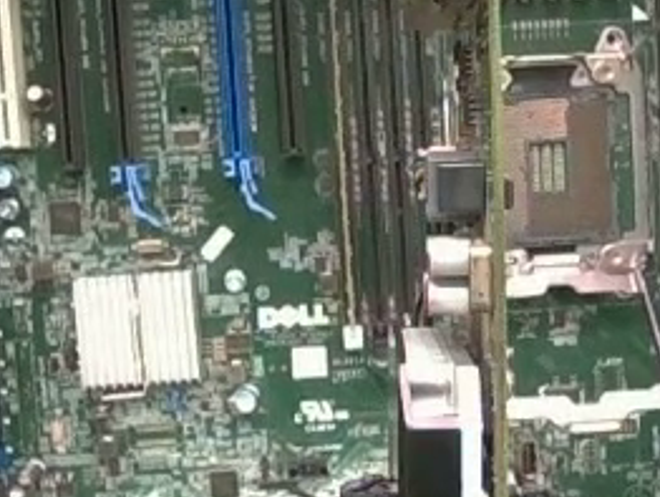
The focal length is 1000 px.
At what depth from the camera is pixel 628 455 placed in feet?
1.249

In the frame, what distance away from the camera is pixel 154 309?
372 millimetres

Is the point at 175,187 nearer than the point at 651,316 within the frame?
No

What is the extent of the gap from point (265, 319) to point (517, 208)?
0.104m

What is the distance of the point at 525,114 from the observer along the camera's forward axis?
0.368 metres

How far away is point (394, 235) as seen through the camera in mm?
371

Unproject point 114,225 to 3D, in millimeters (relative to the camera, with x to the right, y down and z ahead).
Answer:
(-80, -9, 374)

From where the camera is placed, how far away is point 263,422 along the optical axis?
38.1cm

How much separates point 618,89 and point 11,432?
263 mm

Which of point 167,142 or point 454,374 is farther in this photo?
point 167,142

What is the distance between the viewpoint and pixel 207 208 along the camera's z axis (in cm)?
37.4

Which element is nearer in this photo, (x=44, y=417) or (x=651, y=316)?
(x=651, y=316)

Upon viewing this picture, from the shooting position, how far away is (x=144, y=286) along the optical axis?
372 millimetres

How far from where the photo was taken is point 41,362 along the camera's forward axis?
380 mm

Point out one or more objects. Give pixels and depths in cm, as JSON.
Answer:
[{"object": "open CPU socket", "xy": [557, 147], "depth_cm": 36.9}, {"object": "gpu", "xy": [439, 490], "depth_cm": 13.4}, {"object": "green motherboard", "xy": [177, 336], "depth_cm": 37.2}]

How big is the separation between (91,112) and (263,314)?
9.8 cm

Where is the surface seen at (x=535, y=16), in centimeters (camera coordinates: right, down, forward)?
(7.7, -8.7, 36.6)

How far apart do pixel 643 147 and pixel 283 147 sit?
5.35 inches
